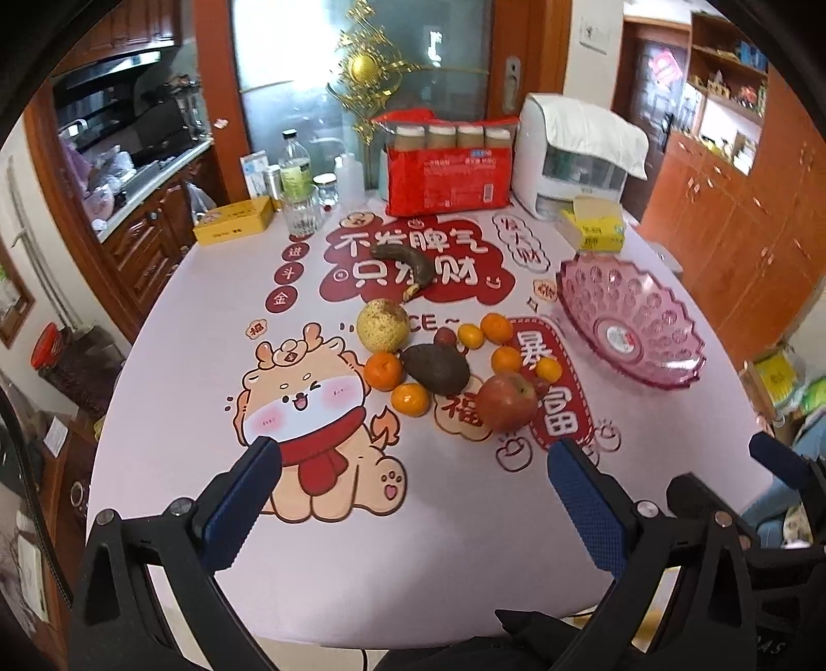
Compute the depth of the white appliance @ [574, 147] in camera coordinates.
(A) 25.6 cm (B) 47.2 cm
(B)
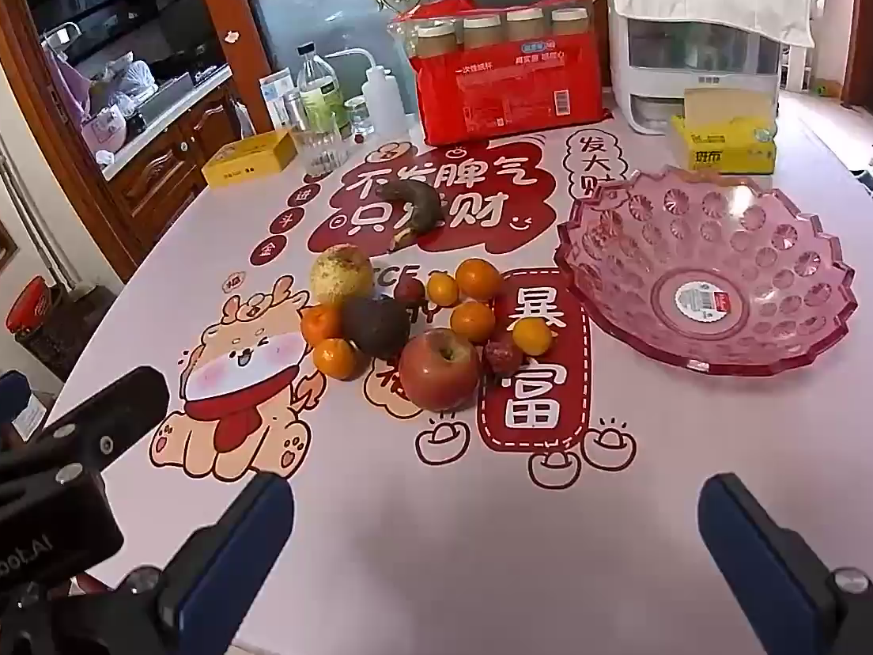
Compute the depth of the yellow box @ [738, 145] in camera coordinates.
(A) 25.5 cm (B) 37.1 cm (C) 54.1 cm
(C)
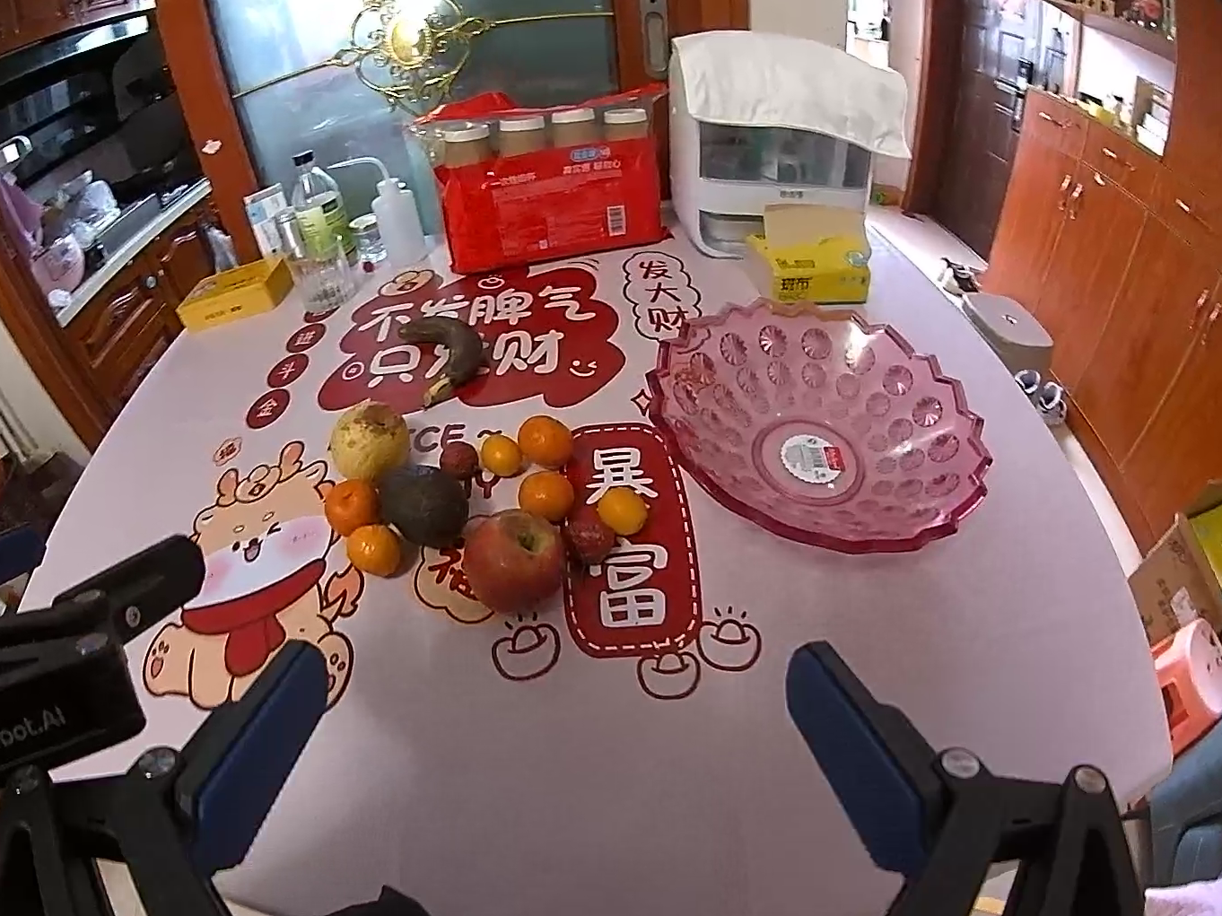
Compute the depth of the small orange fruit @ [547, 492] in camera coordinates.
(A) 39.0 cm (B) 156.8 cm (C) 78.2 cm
(A)
